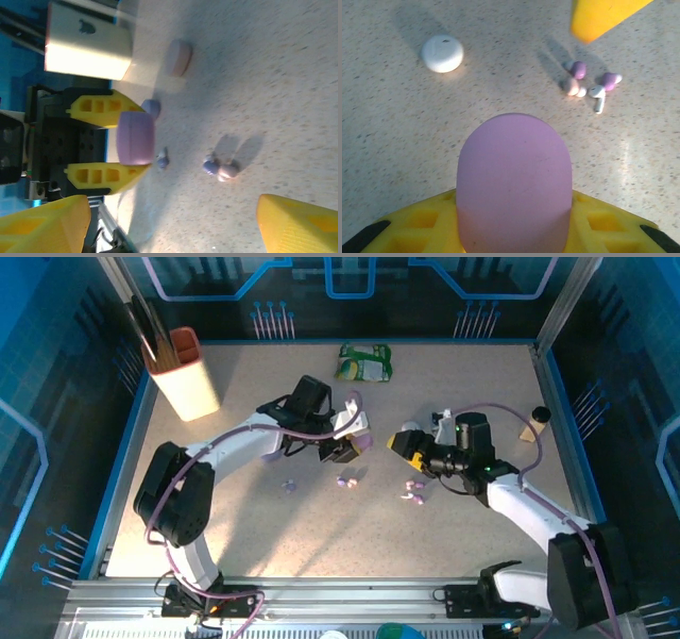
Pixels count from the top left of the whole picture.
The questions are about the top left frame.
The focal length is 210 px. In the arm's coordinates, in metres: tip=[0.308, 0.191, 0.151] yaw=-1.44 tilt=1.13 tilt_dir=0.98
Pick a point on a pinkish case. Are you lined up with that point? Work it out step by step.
Pinkish case: pixel (178, 57)
Going straight down, the gripper lands at: (319, 186)
Error right in the image ≈ -0.157 m
Error up in the image ≈ 0.183 m
Image right, in the arm's axes = (cos(yaw), sin(yaw)) = (cos(-1.44), sin(-1.44)) = (0.130, -0.991)
Image up, in the arm's axes = (-sin(yaw), cos(yaw)) = (0.991, 0.130)
Move = error right · image right + error up · image up = -0.157 · (0.130, -0.991) + 0.183 · (0.991, 0.130) = (0.161, 0.179) m
Target = tip + move = (0.308, 0.191) + (0.161, 0.179) = (0.469, 0.370) m
Distance to move = √(0.161² + 0.179²) = 0.241 m
Lined up (within 0.02 m)? 0.241 ≥ 0.02, so no
